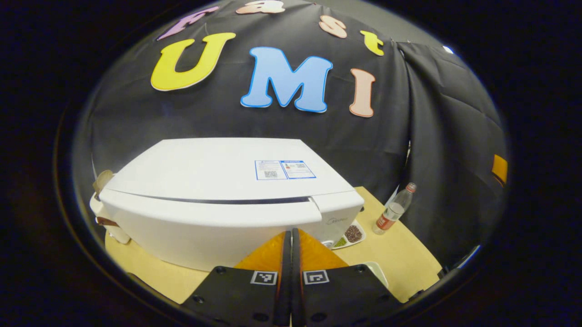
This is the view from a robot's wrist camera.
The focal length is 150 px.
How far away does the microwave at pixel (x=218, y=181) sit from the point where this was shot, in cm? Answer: Depth: 17.0 cm.
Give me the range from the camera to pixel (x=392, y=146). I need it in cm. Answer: It's 70.6 cm away.
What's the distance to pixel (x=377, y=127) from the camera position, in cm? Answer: Close to 65.2 cm.
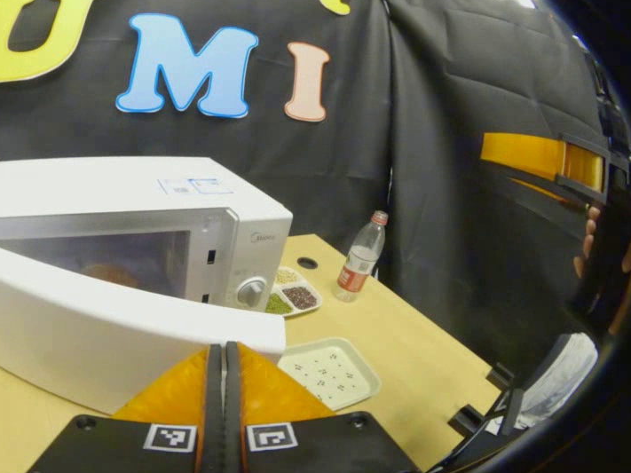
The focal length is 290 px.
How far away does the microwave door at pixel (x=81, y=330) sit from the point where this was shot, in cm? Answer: Depth: 11.8 cm.
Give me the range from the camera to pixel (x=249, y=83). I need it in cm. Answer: It's 64.5 cm away.
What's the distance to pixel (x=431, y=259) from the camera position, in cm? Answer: Close to 98.4 cm.
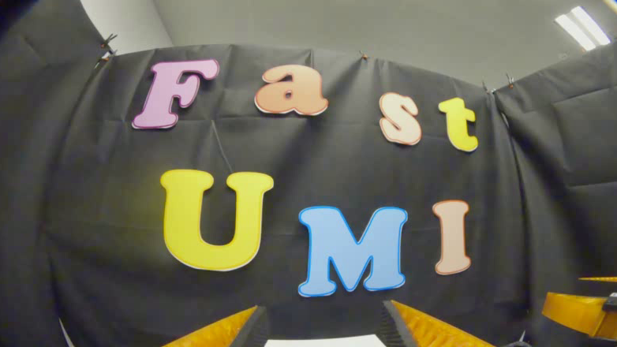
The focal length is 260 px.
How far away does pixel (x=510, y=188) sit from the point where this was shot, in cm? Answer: Depth: 82.3 cm.
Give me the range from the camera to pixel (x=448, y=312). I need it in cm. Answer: It's 67.0 cm away.
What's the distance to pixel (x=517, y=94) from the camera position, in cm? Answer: Close to 92.0 cm.
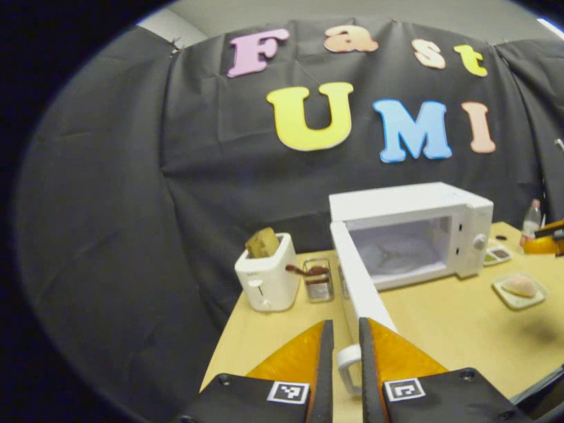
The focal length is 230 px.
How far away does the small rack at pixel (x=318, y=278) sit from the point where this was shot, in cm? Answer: Depth: 56.7 cm.
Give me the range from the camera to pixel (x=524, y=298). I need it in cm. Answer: It's 26.6 cm away.
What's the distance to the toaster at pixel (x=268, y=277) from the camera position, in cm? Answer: Close to 54.3 cm.
